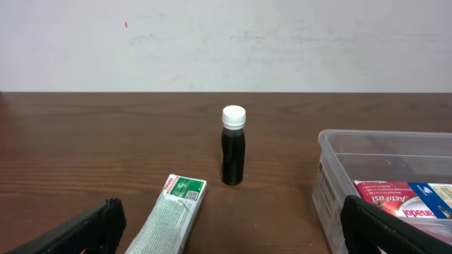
the container near (366, 155) left or right of hand: right
the box near (160, 238) observed depth: 23.1 cm
lateral correction for the box near (160, 238): left by 6.7 cm
